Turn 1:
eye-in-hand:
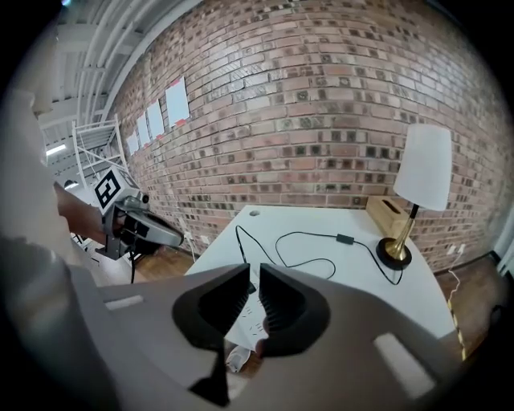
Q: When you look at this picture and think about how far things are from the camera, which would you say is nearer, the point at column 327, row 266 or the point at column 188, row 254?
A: the point at column 327, row 266
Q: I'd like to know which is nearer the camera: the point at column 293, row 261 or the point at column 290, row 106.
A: the point at column 293, row 261
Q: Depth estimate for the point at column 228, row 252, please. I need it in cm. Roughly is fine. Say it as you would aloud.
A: forty-one centimetres
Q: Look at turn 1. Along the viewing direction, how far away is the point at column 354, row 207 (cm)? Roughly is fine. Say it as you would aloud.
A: fifty-two centimetres
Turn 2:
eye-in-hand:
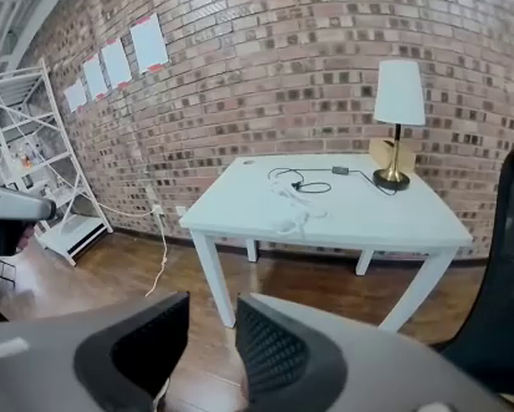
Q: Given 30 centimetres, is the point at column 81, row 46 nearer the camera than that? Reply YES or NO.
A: NO
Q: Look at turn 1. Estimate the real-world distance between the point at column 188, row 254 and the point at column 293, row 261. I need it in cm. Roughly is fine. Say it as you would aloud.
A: one hundred fifty-two centimetres
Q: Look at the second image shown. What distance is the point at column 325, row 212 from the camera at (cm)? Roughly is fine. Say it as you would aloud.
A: fifty centimetres
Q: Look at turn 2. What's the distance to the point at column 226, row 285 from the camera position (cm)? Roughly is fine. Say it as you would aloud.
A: one hundred nineteen centimetres
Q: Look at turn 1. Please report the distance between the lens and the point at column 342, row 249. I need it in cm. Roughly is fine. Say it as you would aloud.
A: thirty-three centimetres
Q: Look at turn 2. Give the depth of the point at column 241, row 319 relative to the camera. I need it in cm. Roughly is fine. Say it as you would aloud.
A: ten centimetres
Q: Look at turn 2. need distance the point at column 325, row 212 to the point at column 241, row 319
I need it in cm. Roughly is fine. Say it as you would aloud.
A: forty-four centimetres
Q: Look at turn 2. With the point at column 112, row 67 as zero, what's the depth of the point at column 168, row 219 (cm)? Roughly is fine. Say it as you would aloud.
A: sixty-one centimetres
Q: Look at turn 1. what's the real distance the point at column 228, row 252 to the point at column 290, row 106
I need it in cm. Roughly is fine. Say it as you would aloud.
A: sixty-five centimetres
